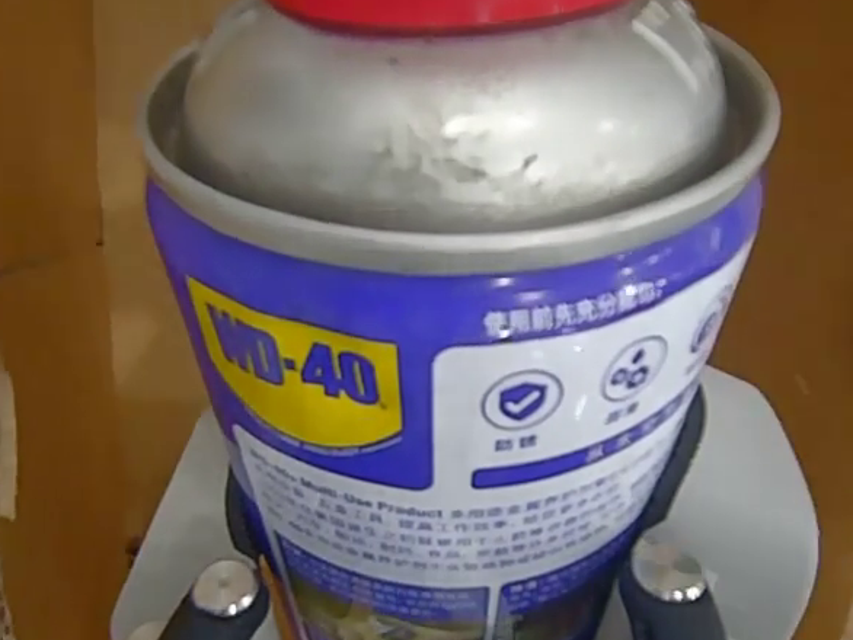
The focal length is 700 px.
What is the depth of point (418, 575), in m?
0.085
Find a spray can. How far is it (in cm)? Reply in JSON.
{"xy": [454, 176], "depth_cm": 5.7}
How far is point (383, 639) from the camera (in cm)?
9.7
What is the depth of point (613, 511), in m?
0.086
